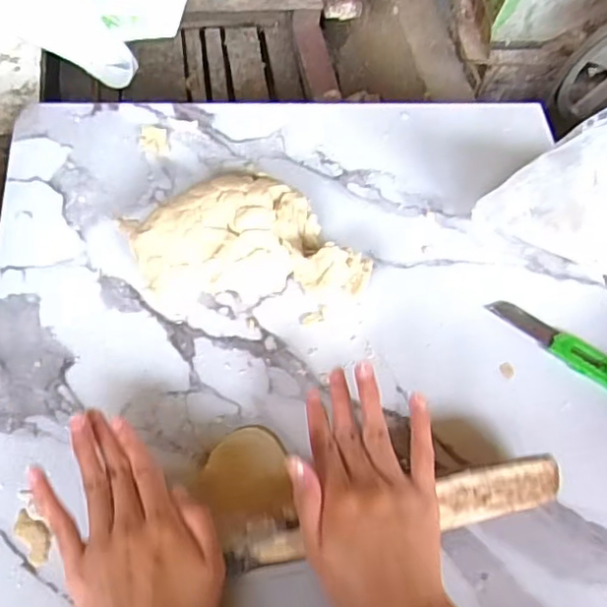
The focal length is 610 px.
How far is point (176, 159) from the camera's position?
0.53 metres

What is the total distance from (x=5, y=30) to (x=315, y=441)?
802 mm

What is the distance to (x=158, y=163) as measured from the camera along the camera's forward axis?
0.53 m

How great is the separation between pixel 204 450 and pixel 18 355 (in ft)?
0.51

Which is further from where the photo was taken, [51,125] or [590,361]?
[51,125]

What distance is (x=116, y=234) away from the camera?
0.49 meters

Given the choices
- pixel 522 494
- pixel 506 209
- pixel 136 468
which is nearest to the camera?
pixel 136 468

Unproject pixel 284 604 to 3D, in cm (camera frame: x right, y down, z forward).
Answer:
(-1.3, 19.2, 37.9)

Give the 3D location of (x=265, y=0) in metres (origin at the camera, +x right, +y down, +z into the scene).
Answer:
(-0.069, -0.510, 1.058)

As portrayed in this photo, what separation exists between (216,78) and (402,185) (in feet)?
2.27

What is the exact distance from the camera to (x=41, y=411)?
413 millimetres

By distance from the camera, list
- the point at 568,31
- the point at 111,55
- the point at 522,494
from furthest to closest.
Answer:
the point at 568,31
the point at 111,55
the point at 522,494

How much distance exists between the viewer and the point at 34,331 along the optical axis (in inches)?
17.38

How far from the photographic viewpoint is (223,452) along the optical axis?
414mm

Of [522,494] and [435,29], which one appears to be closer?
[522,494]

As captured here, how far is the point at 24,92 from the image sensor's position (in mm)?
819

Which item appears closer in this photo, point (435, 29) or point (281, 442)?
point (281, 442)

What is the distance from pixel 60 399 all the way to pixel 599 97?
34.07 inches

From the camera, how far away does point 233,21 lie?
119.7 cm

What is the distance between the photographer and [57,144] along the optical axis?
527 millimetres

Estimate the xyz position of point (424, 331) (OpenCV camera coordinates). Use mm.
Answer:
(93, 23, 484)

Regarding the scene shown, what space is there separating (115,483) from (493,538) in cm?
25.1

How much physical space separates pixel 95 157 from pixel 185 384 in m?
0.23
